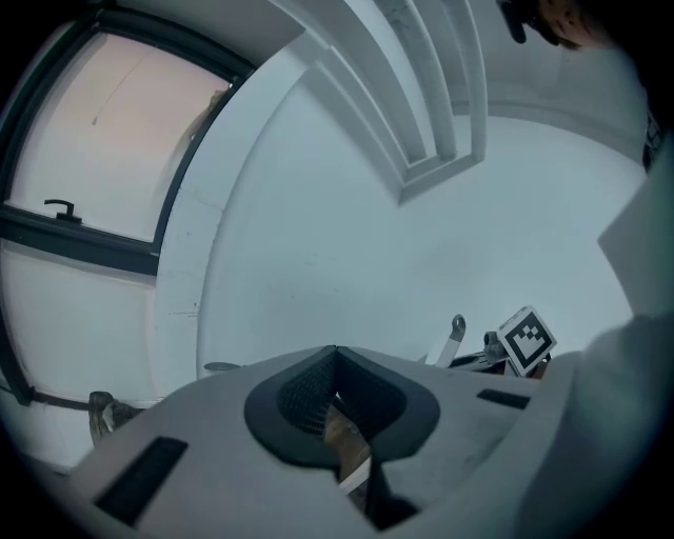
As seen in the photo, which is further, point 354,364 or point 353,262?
point 353,262

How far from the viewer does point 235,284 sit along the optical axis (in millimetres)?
401

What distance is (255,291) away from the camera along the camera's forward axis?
0.451 metres

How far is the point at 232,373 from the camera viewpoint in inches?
2.55

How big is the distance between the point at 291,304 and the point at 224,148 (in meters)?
0.510

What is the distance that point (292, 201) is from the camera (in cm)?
46.5

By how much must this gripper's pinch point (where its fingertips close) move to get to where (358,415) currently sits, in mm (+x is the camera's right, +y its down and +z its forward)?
(6, 38, -31)

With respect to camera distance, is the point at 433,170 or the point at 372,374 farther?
the point at 433,170

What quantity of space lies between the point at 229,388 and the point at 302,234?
1.679ft

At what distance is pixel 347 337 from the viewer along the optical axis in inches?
37.46

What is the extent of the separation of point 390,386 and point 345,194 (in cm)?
67.9

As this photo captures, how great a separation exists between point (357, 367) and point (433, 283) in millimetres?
936

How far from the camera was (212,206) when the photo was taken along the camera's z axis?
278 millimetres

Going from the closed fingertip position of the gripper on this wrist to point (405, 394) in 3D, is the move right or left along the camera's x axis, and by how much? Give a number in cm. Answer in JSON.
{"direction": "right", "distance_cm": 2.1}

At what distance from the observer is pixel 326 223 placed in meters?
0.599

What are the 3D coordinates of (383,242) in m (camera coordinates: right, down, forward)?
(0.306, -0.171, 0.989)

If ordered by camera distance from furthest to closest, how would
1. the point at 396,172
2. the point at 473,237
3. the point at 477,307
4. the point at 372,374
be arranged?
the point at 396,172, the point at 473,237, the point at 477,307, the point at 372,374

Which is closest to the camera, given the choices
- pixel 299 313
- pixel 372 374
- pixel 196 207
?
pixel 372 374

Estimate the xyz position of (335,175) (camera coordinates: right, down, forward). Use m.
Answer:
(-0.003, -0.363, 0.561)

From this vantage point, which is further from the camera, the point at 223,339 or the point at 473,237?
the point at 473,237

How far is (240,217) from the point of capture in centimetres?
36.7

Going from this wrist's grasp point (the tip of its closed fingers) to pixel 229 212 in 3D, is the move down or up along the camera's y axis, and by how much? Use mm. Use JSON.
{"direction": "up", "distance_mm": 195}

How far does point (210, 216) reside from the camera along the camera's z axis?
281mm

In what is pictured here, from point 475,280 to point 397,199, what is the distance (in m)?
0.704

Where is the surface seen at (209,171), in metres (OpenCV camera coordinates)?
(-0.265, -0.206, 0.249)

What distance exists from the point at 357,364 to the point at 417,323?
935 mm

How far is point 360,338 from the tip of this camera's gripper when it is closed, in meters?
1.042
